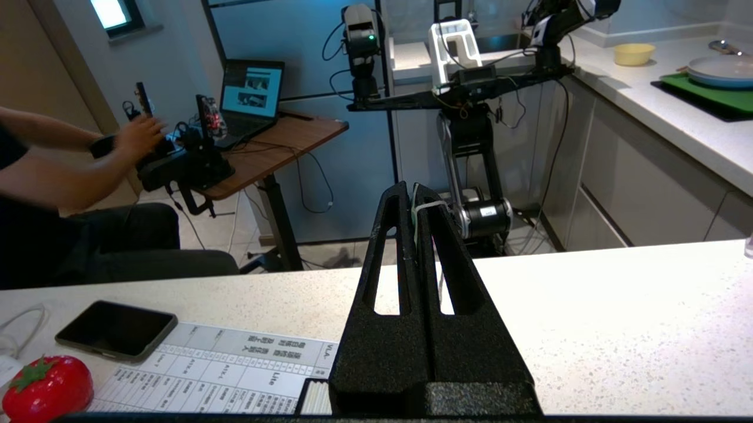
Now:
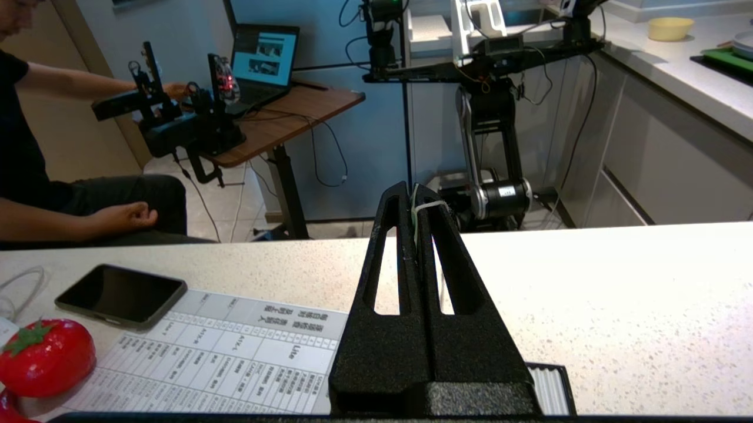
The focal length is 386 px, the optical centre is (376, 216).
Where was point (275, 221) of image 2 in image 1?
[269, 244]
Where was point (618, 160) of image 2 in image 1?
[593, 177]
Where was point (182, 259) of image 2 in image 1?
[173, 293]
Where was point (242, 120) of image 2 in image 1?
[231, 153]
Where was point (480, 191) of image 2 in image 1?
[462, 212]
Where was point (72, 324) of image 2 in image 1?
[71, 360]
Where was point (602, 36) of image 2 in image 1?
[572, 62]
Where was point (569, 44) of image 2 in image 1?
[541, 70]
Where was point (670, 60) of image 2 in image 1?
[632, 85]
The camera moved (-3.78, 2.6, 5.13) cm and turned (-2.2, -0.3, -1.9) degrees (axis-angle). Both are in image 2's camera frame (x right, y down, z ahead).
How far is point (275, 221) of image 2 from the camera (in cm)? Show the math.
In image 1: (269, 244)
Lens distortion: small
Corrected for the turn = (269, 244) rotated by (2.2, 0.3, 1.9) degrees = (271, 226)
Shift in y = 226 - 221 = 5 px, too small to triangulate
Depth by eye ≈ 205.8 cm
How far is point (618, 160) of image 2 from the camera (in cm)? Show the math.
In image 1: (593, 177)
Lens distortion: small
Corrected for the turn = (593, 177) rotated by (2.2, 0.3, 1.9) degrees = (598, 169)
Shift in x = 598 - 618 = -20 px
Pixels from centre = 598 - 376 = 222 px
Depth = (focal length * move right - pixels from centre * move ahead) / shift = (386 * (-3.78) - 222 * 5.13) / (-20) = (-1459.08 - 1138.86) / (-20) = -2597.94 / (-20) = 129.9 cm
